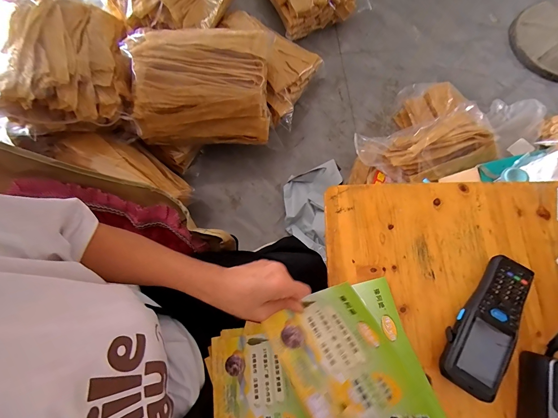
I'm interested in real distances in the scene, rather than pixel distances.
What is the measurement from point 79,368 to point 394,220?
40.4cm

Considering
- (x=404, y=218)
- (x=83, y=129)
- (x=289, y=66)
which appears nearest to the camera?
(x=404, y=218)

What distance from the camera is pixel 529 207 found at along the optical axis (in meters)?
0.422

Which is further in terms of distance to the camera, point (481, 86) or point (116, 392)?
point (481, 86)

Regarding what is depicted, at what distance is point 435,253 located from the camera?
0.412 meters

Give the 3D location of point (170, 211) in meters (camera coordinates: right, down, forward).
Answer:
(-0.204, 0.005, 0.527)

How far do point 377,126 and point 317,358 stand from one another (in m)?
0.883

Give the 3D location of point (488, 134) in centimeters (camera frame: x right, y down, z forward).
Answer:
(61.9, -21.9, 82.4)

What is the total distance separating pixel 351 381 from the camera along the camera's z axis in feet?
1.089

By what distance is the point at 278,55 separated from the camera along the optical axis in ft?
2.935

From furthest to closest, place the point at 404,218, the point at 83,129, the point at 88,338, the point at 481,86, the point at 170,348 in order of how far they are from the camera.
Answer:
the point at 481,86 → the point at 83,129 → the point at 404,218 → the point at 170,348 → the point at 88,338

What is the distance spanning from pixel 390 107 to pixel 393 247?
0.763 meters

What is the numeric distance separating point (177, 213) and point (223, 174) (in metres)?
0.518

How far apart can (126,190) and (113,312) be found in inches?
13.39

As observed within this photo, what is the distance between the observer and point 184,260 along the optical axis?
34.4cm

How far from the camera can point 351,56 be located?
1091 millimetres

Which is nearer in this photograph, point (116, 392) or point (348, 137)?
point (116, 392)

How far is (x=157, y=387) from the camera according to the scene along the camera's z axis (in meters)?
0.257

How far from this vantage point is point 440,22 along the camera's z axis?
3.933 feet

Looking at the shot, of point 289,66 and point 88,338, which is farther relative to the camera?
point 289,66

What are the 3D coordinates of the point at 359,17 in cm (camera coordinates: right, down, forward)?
(30.9, -73.6, 107.4)

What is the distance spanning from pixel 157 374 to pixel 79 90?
0.750m

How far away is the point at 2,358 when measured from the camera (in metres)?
0.164
